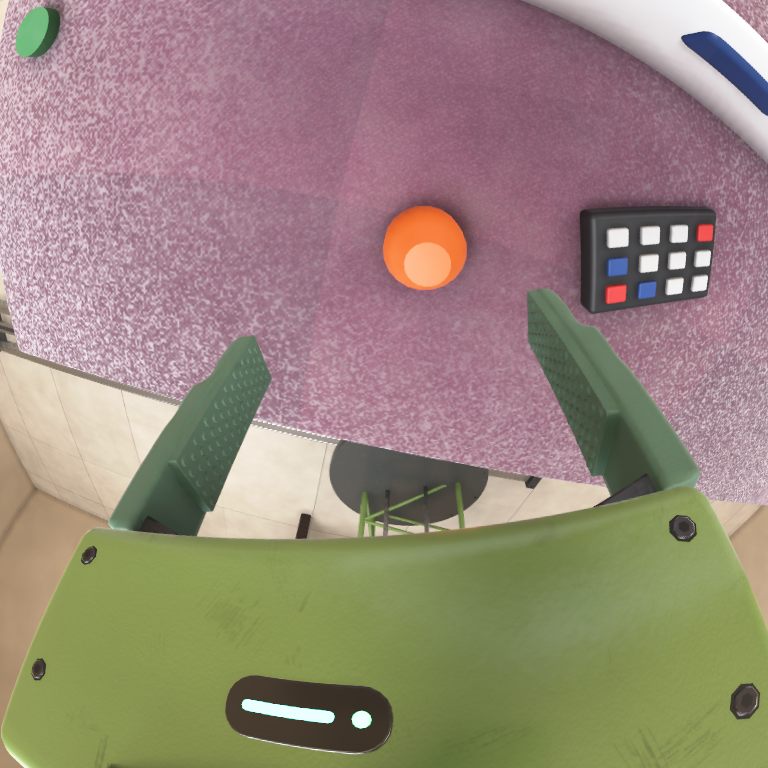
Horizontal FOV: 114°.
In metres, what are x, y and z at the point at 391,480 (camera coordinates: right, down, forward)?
(0.023, 0.294, 1.157)

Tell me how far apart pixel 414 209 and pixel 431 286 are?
0.188 feet

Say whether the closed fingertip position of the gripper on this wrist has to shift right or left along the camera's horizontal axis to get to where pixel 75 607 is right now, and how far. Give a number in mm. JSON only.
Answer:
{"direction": "left", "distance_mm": 53}

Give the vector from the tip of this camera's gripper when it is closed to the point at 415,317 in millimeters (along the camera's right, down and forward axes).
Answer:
(22, -33, 151)

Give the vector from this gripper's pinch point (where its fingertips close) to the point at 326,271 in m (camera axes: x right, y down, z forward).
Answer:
(-0.045, -0.065, 0.132)

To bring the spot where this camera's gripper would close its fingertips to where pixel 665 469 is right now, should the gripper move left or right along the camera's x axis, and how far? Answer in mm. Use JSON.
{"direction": "right", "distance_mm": 50}

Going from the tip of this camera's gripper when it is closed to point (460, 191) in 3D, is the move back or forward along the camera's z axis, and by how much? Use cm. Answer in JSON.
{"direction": "forward", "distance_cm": 9.2}

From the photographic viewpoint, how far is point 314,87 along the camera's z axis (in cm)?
19.9

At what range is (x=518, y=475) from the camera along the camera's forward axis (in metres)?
1.446

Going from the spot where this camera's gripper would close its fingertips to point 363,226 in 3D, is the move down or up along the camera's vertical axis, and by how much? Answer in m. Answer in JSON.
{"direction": "up", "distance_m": 0.092}

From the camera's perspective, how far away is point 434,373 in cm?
32.5

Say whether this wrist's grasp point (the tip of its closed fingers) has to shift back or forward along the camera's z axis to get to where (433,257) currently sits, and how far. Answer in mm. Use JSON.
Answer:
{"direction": "forward", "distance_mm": 72}

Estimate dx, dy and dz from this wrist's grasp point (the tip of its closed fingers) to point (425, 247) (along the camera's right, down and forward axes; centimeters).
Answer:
(2.2, -6.1, 6.9)

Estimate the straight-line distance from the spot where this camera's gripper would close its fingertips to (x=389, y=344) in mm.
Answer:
166

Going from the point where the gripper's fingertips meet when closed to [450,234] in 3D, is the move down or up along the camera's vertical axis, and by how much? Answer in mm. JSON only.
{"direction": "up", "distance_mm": 73}

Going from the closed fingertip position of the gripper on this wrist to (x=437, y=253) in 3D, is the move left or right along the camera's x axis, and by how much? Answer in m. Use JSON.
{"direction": "right", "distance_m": 0.029}

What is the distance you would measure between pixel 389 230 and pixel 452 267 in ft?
0.163

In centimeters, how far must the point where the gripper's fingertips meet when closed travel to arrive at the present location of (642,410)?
9.5

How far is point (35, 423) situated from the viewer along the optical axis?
153.9 centimetres

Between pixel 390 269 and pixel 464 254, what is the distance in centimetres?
5.0
